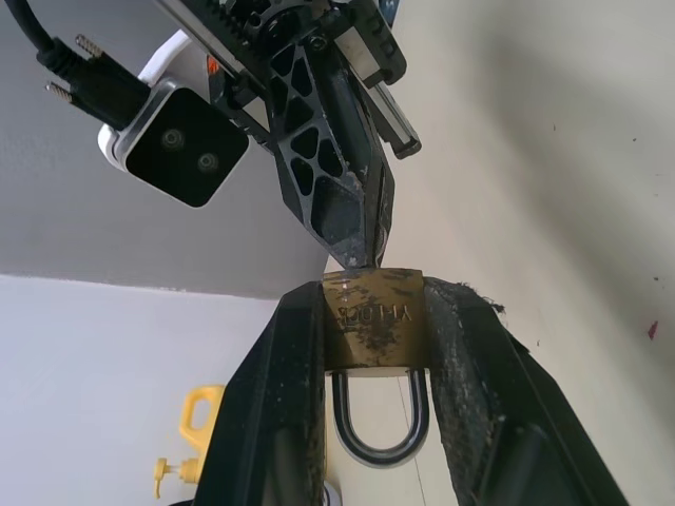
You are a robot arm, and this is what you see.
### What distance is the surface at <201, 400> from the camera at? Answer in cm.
Roughly 55.8 cm.

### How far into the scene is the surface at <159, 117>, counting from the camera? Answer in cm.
Roughly 14.6 cm.

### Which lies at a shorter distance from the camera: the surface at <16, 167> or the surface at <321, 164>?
The surface at <321, 164>.

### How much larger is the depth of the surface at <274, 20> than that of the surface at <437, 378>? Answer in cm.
Roughly 3.8 cm.

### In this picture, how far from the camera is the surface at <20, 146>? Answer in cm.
Roughly 55.9 cm.

